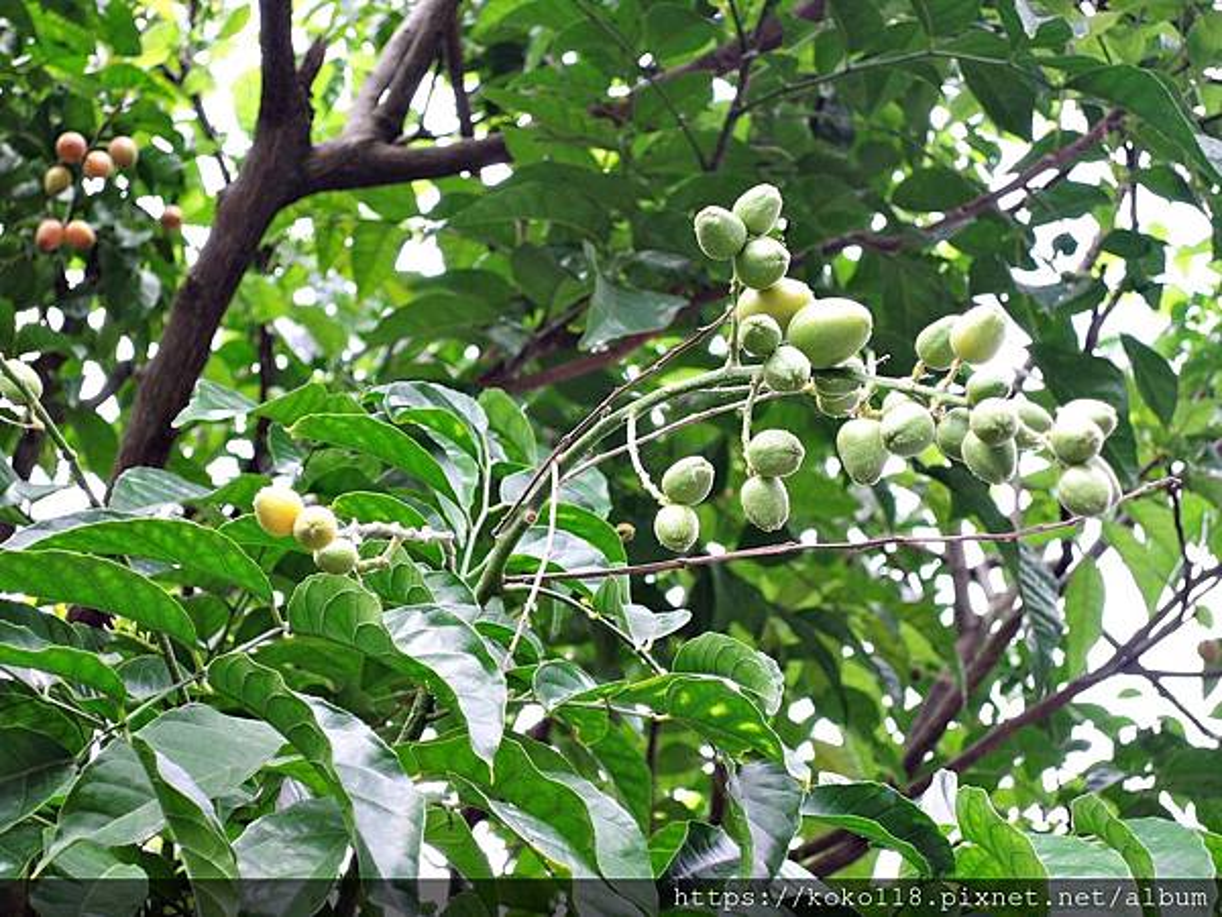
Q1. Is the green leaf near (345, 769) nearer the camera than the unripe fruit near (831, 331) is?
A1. Yes.

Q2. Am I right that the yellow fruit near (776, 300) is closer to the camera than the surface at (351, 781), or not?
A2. No.

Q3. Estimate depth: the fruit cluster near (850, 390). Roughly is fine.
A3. 78 centimeters.

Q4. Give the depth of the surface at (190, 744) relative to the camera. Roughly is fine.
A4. 69 centimeters.

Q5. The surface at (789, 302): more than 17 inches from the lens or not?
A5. Yes.

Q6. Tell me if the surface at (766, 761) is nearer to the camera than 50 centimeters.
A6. No.

